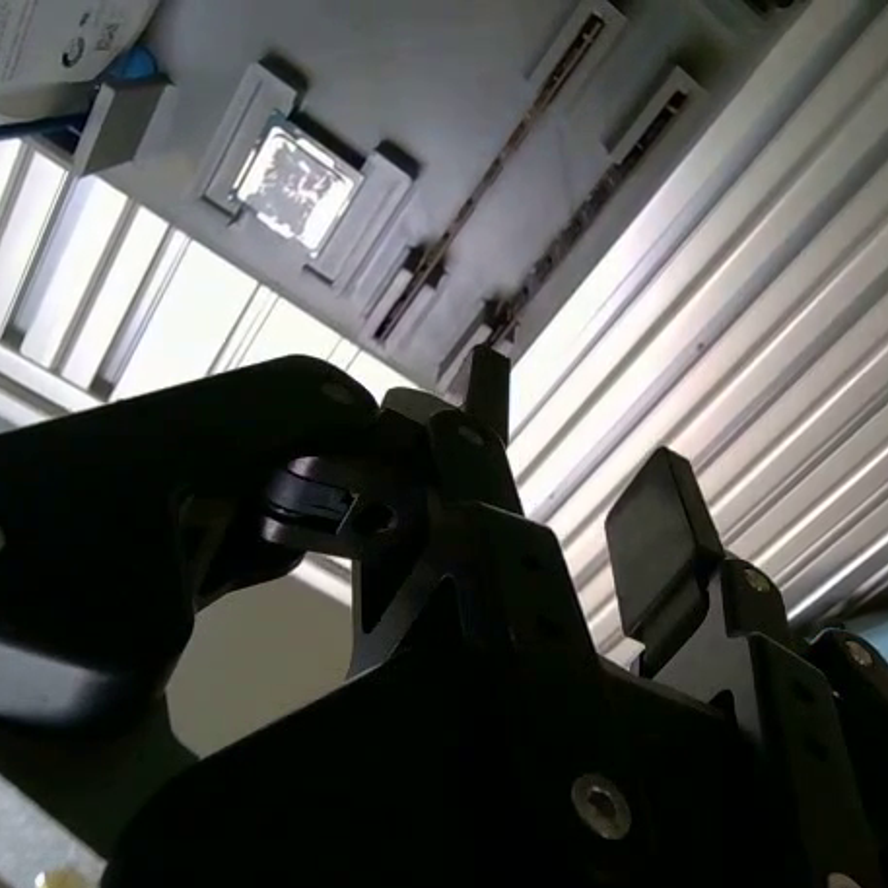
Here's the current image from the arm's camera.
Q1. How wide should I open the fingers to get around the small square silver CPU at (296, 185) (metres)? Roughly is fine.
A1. 0.04 m or so.

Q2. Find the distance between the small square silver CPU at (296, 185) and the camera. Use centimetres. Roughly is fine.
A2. The small square silver CPU at (296, 185) sits about 28 cm away.

